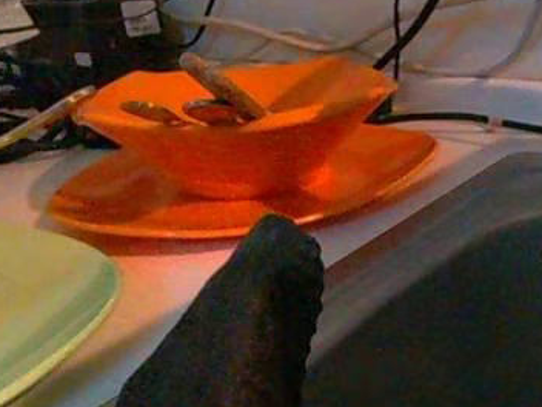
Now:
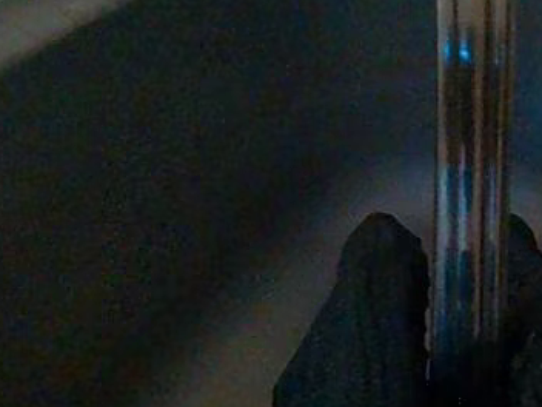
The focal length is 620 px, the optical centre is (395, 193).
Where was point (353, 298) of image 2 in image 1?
on the gripper
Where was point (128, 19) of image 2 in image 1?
[396, 312]
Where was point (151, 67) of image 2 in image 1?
[406, 345]
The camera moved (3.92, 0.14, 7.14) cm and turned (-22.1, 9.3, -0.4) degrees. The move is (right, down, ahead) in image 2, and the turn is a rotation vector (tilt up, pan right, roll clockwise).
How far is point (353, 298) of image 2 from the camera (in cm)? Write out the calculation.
In image 1: it moves with the camera, so can't triangulate
Depth by eye ≈ 7.0 cm
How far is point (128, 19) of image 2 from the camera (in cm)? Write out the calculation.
In image 1: (396, 312)
Lens distortion: small
Without the rotation = (396, 312) rotated by (22.1, -9.3, 0.4) degrees = (293, 69)
Parallax in x = 293 − 128 = 165 px
Pixels from centre = 293 − 395 = -102 px
Depth = (focal length × move right − pixels from centre × move ahead) ÷ parallax = (620 × 3.92 − (-102) × 7.14) ÷ 165 = (2430.4 − (-728.28)) ÷ 165 = 3158.68 ÷ 165 = 19.1 cm
